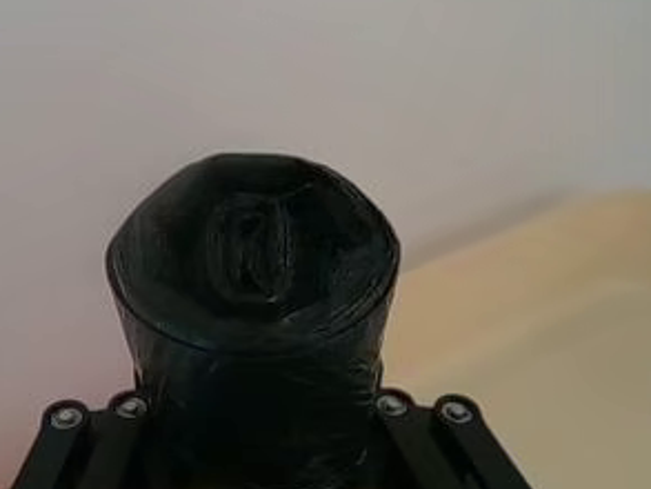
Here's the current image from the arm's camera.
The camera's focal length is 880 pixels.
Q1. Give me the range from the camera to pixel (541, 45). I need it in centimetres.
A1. 53.3

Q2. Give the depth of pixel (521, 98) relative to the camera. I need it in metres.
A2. 0.543

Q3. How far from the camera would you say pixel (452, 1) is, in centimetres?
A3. 47.6

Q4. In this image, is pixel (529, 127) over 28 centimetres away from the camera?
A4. yes

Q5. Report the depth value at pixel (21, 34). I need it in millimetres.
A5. 327

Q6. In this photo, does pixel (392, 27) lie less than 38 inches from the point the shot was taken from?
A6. yes

